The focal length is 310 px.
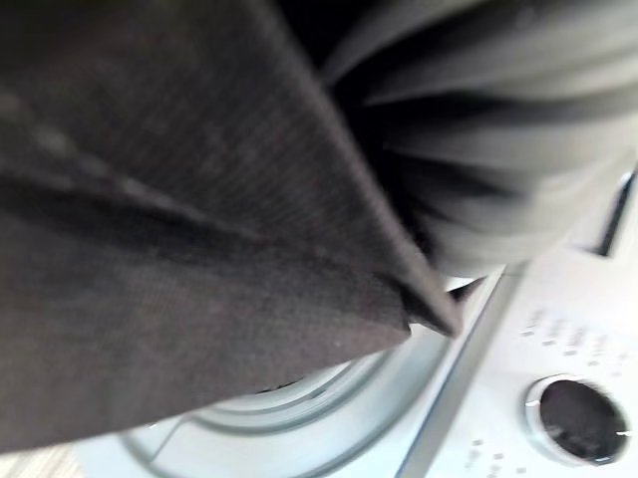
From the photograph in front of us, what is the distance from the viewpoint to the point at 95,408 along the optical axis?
0.08 m

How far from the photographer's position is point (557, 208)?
0.07m

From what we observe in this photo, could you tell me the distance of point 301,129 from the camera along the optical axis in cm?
6.2

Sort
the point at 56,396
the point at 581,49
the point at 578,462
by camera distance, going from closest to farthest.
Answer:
the point at 581,49, the point at 56,396, the point at 578,462

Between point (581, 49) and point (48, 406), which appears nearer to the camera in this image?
point (581, 49)

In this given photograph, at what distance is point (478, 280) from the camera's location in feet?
0.37

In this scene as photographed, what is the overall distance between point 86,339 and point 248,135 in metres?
0.06

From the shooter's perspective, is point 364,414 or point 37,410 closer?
point 37,410

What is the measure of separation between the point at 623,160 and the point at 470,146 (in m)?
0.03

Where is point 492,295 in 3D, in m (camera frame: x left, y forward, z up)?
(-0.131, 0.246, -0.030)

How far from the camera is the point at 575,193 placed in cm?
6.4

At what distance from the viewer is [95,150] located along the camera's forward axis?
0.06m

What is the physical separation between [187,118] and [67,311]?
0.169 feet

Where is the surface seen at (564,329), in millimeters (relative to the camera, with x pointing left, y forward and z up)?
(-170, 223, -51)

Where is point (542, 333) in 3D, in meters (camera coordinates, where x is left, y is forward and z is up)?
(-0.155, 0.224, -0.054)

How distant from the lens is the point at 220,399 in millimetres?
83

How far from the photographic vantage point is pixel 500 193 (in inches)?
2.58

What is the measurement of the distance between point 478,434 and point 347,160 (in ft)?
0.73

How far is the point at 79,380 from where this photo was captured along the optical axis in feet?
0.23

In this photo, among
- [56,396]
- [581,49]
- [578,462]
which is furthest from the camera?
[578,462]

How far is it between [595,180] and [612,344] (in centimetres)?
22.7

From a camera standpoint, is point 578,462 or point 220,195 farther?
point 578,462

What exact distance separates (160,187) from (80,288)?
30 millimetres
